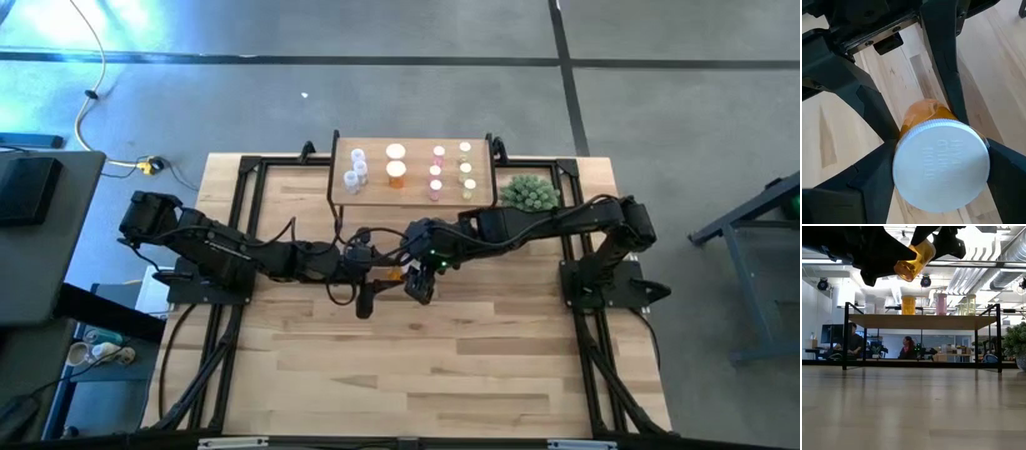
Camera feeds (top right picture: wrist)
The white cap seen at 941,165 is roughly 43 millimetres across.
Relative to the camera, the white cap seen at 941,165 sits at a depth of 90 millimetres.
